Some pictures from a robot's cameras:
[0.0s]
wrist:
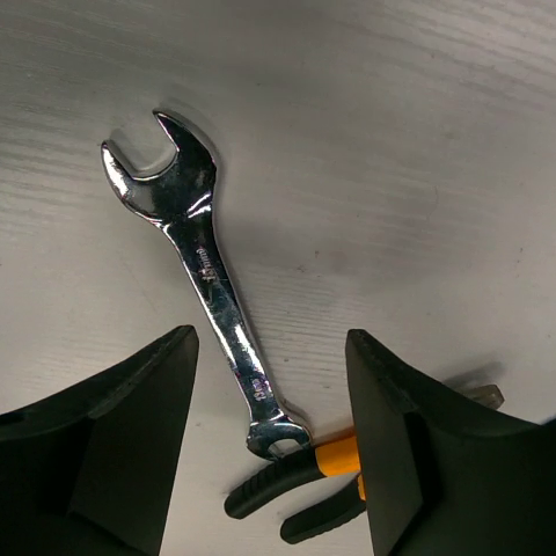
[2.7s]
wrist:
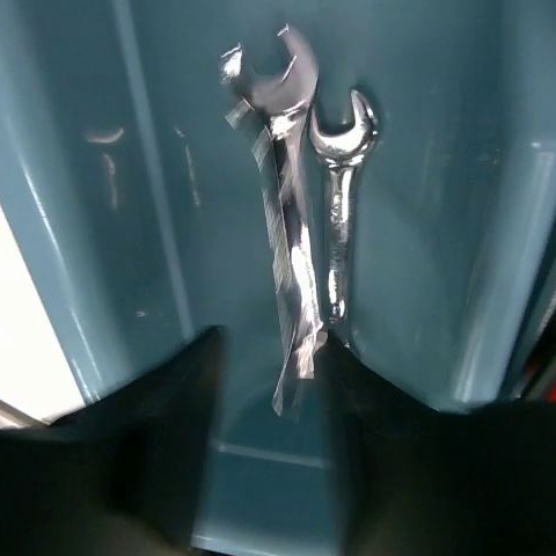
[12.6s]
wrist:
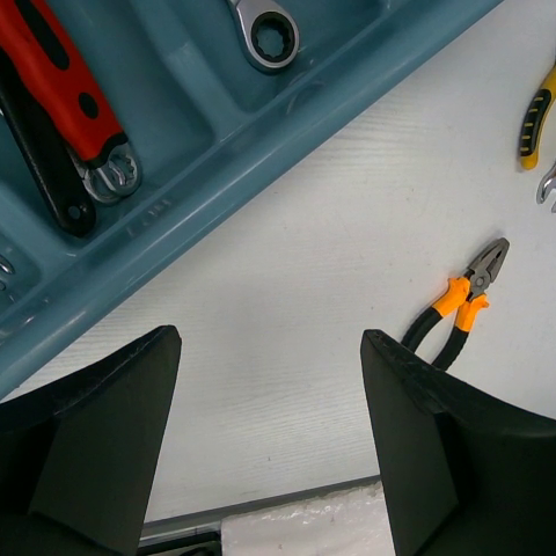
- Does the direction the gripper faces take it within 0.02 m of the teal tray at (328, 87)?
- No
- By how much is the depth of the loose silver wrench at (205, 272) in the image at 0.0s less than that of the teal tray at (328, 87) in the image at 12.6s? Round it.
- 0.07 m
